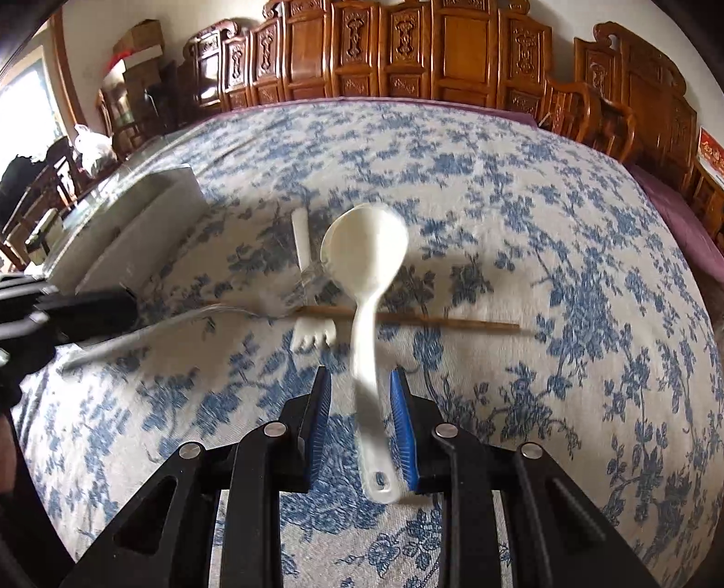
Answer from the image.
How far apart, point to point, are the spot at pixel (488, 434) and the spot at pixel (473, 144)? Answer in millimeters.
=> 360 mm
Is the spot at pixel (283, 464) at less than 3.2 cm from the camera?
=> no
